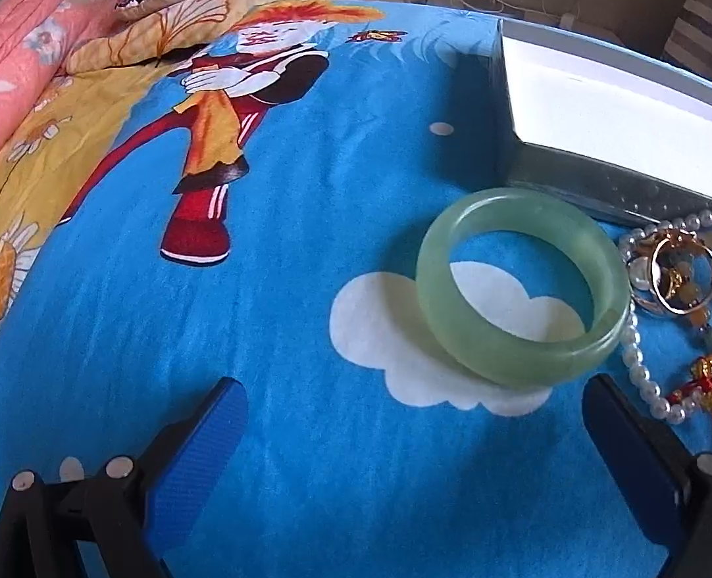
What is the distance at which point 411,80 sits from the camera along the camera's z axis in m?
0.23

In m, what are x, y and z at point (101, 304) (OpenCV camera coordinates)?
(-0.105, 0.007, 0.142)

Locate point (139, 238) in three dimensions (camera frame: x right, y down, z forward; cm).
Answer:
(-9.7, -2.1, 16.0)

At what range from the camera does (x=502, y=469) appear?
106mm

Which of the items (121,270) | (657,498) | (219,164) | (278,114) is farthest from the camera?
(278,114)

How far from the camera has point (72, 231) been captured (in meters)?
0.17

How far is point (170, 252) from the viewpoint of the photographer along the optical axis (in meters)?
0.15

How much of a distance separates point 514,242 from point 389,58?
0.17m

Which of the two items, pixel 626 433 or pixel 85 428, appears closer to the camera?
pixel 626 433

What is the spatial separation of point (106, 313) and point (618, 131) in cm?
28.9

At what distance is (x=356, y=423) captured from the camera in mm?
116

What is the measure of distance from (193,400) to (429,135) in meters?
0.16

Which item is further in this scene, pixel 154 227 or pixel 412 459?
pixel 154 227

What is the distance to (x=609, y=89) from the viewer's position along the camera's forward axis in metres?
0.23

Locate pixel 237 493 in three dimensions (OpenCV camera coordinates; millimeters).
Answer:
(-36, 59, 105)

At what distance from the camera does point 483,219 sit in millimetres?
147

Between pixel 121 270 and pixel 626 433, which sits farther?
pixel 121 270

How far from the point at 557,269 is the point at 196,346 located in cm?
13.7

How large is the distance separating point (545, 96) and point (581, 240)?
0.14 meters

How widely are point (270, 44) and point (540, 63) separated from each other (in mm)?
208

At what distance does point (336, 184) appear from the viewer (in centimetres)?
17.3

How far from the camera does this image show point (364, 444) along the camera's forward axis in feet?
0.37

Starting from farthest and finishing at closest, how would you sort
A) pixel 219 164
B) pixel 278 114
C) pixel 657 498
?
pixel 278 114 > pixel 219 164 > pixel 657 498
